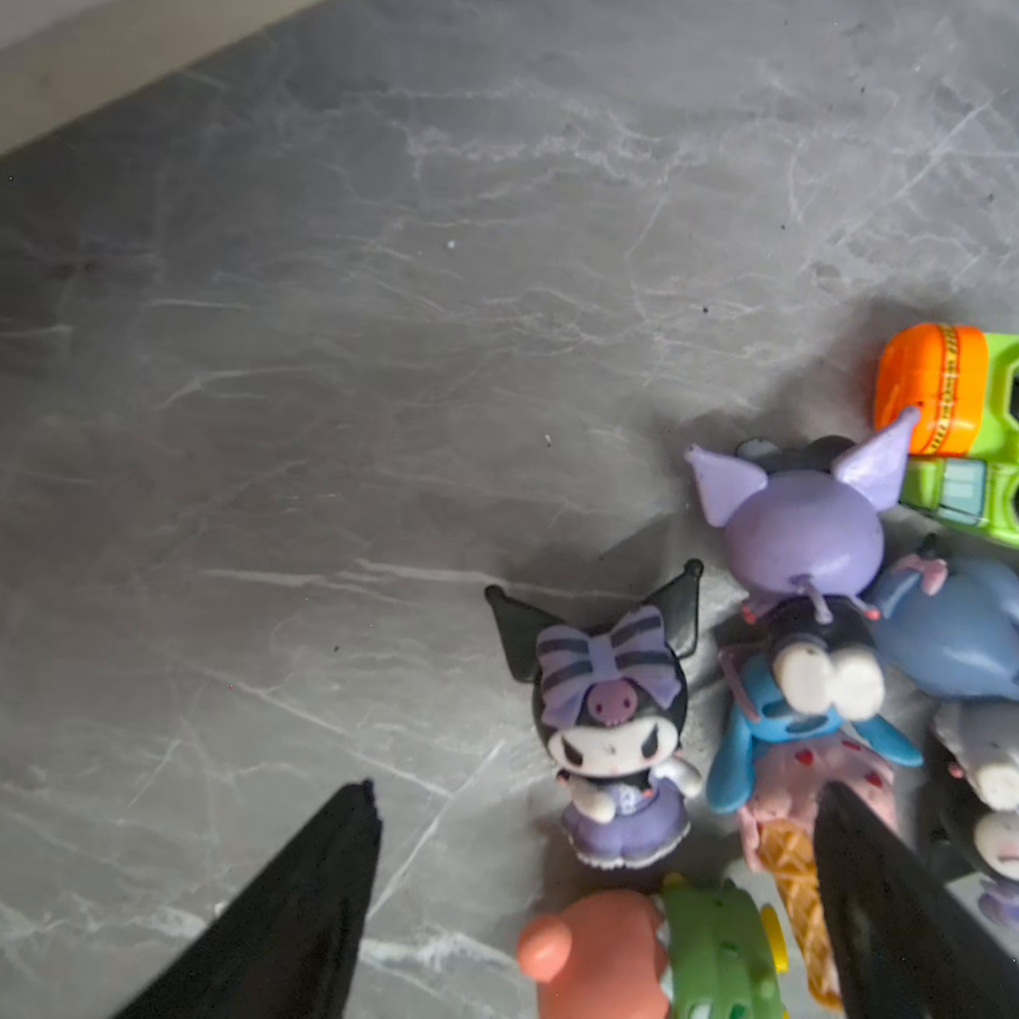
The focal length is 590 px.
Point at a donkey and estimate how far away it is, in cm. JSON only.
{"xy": [952, 637], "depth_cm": 13.7}
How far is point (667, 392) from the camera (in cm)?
15.8
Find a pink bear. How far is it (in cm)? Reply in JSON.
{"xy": [587, 960], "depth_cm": 14.2}
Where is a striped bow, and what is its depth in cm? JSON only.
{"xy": [606, 661], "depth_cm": 13.5}
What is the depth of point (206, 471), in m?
0.155
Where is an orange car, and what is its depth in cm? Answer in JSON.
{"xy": [963, 426], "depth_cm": 13.7}
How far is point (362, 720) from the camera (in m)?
0.163
